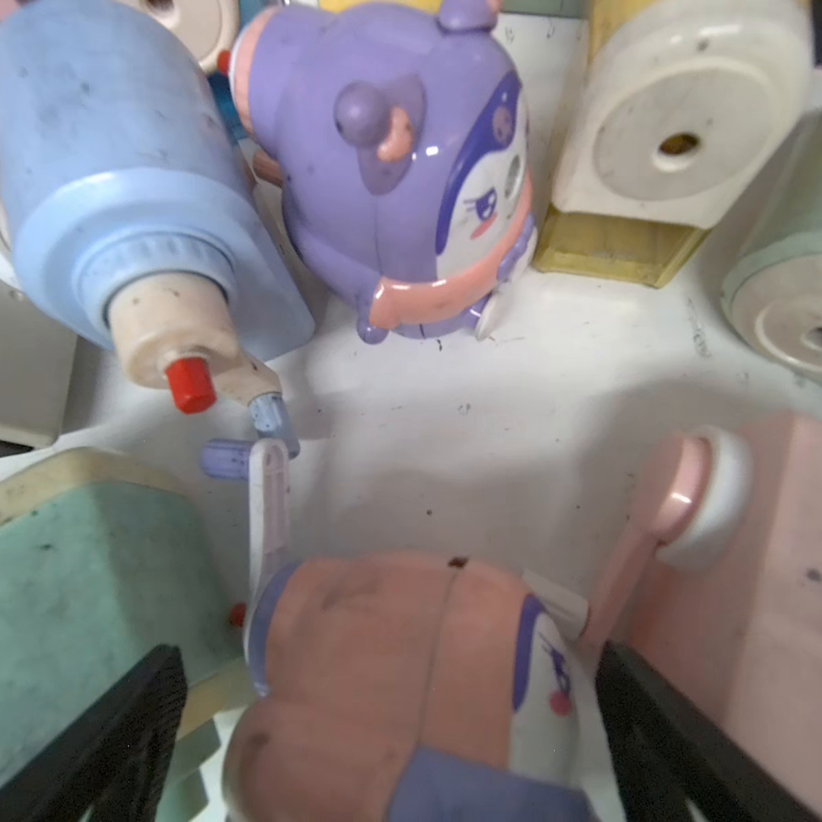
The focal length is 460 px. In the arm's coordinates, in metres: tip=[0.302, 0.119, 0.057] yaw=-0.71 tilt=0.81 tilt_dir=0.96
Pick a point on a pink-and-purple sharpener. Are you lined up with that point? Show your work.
Pink-and-purple sharpener: pixel (378, 640)
Spot straight below the gripper: (394, 670)
Gap right in the picture ≈ -0.003 m
Gap up in the picture ≈ 0.007 m
Picture right, in the arm's axes = (cos(yaw), sin(yaw)) = (cos(-0.71), sin(-0.71)) = (0.758, -0.652)
Picture up, in the arm's axes = (-sin(yaw), cos(yaw)) = (0.652, 0.758)
Move = gap right * picture right + gap up * picture up = -0.003 * (0.758, -0.652) + 0.007 * (0.652, 0.758) = (0.002, 0.007) m
New position = tip + move = (0.302, 0.119) + (0.002, 0.007) = (0.304, 0.126) m
Length of the move = sqrt(0.002^2 + 0.007^2) = 0.007 m
Lined up (within 0.02 m)? 0.007 < 0.02, so yes
